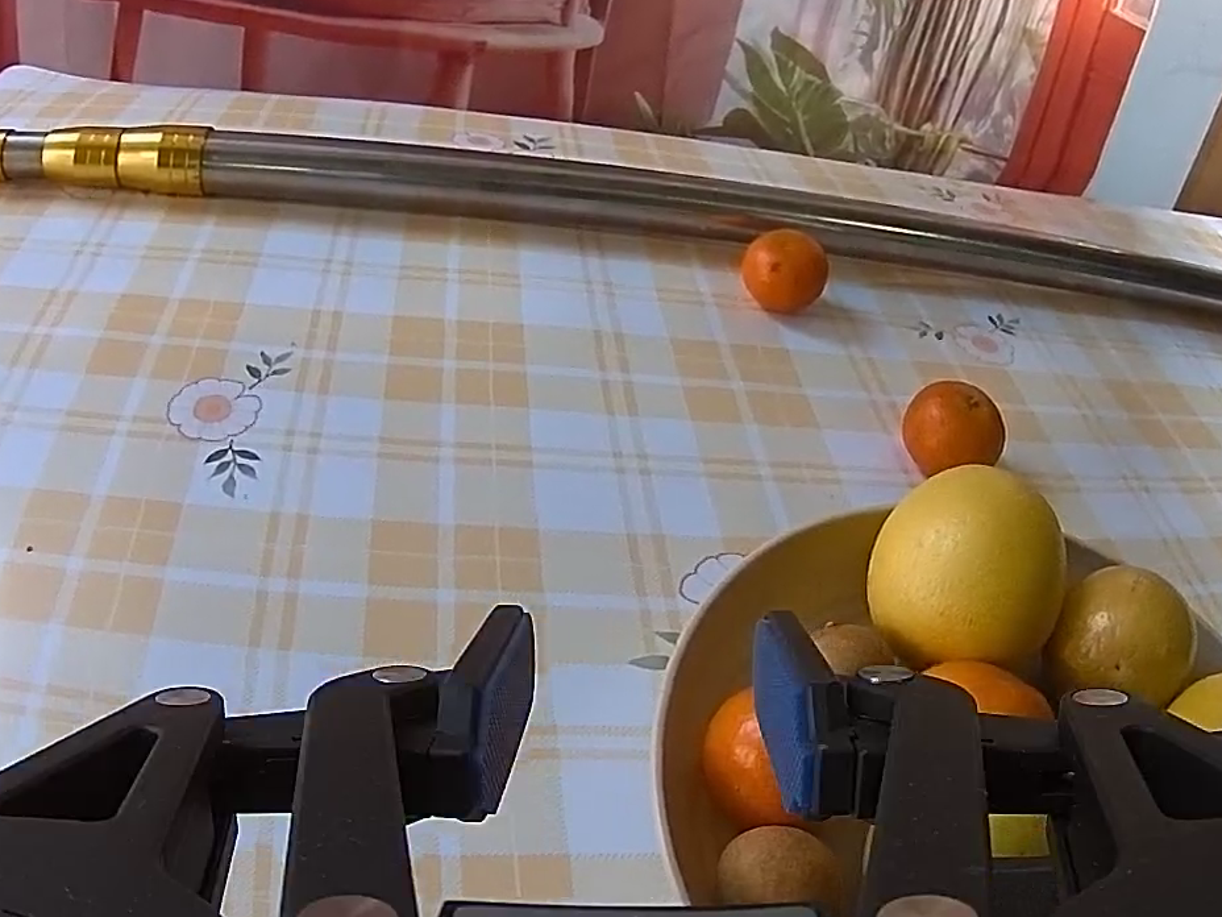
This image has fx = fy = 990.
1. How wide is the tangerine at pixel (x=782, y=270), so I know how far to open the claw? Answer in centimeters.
Approx. 3.5 centimeters
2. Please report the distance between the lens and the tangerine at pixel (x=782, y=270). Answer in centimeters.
Approx. 39.6 centimeters
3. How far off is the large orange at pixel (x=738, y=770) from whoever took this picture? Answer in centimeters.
Approx. 20.2 centimeters
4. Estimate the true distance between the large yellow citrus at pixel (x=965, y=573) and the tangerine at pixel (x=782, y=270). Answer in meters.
Approx. 0.187 meters
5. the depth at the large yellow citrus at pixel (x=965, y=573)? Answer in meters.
Approx. 0.236 meters
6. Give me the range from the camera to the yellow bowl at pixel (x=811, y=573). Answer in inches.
Approx. 10.4 inches
